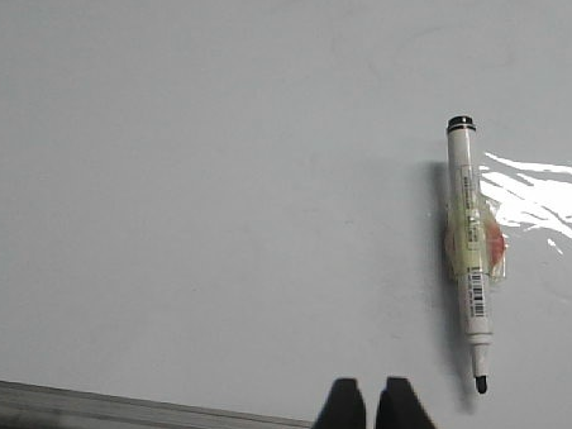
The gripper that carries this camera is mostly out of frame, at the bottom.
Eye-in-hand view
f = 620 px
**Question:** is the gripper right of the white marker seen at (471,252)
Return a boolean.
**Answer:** False

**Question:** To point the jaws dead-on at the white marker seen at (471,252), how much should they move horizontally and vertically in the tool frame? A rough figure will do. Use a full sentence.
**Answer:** It's 49 mm right and 35 mm down in the gripper's frame.

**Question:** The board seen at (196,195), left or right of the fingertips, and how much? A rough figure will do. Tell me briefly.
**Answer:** Maybe 90 mm left.

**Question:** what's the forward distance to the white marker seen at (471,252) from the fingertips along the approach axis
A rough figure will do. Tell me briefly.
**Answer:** 178 mm more.

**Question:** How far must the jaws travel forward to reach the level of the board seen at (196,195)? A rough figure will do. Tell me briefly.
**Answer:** It's 220 mm.

